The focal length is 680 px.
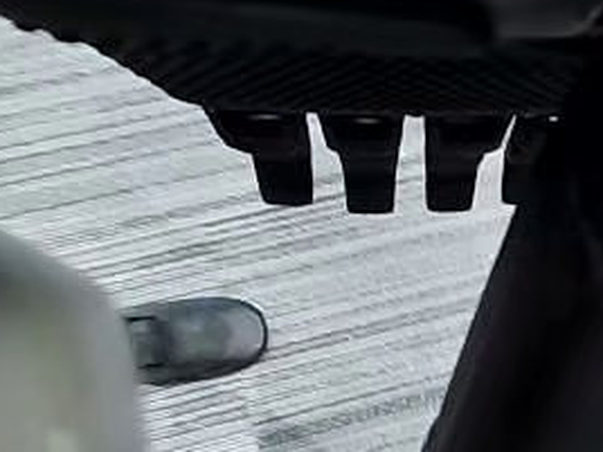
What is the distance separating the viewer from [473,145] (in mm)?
122

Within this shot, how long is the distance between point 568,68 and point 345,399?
0.559m

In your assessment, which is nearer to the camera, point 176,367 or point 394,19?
point 394,19

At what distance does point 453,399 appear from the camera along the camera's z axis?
68mm

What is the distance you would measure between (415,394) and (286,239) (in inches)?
7.20

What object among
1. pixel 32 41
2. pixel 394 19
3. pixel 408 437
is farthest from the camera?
pixel 32 41

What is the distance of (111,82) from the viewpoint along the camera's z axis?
0.679 m

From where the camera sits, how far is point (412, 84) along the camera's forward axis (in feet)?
0.248

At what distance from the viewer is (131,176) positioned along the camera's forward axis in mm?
657

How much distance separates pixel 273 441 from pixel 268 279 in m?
0.144

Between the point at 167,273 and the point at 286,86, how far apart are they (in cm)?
56.8

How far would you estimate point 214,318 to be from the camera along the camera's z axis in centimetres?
60.5

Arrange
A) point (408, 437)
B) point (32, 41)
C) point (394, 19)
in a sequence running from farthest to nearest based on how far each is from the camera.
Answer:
point (32, 41)
point (408, 437)
point (394, 19)

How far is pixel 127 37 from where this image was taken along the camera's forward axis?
69mm

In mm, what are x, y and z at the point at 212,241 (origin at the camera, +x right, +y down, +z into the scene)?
(-78, 16, 639)

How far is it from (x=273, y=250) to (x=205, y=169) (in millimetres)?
97

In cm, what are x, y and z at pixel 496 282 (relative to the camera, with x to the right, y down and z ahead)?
(1.9, 0.5, 6.4)

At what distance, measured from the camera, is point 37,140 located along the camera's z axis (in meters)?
0.670

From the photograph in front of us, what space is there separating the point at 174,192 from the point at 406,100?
1.916 feet

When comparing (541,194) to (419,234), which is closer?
(541,194)

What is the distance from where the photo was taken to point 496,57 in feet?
0.208

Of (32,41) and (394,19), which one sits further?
(32,41)

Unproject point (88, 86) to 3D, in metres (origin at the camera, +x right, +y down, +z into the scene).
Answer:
(-0.188, -0.123, 0.680)
